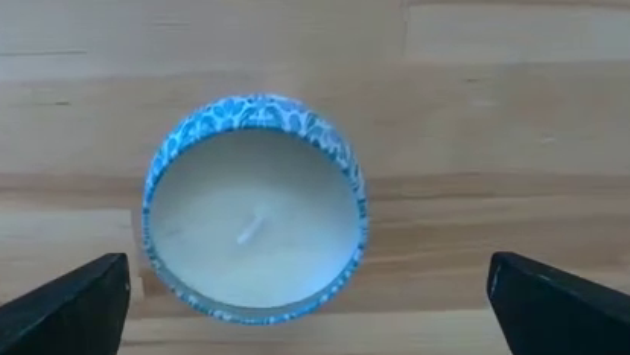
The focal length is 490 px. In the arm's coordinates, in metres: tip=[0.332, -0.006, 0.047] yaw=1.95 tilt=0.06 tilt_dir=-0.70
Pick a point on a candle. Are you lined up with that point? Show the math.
Candle: pixel (251, 209)
Going straight down, the gripper lands at: (316, 211)
Error right in the image ≈ -0.017 m
Error up in the image ≈ -0.001 m
Image right, in the arm's axes = (cos(yaw), sin(yaw)) = (cos(1.95), sin(1.95)) = (-0.370, 0.929)
Image up, in the arm's axes = (-sin(yaw), cos(yaw)) = (-0.929, -0.370)
Move = error right · image right + error up · image up = -0.017 · (-0.370, 0.929) + (-0.001) · (-0.929, -0.370) = (0.007, -0.015) m
Target = tip + move = (0.332, -0.006) + (0.007, -0.015) = (0.339, -0.021) m
Length of the move = √(0.007² + (-0.015)²) = 0.017 m
Lined up (within 0.02 m)? 0.017 < 0.02, so yes
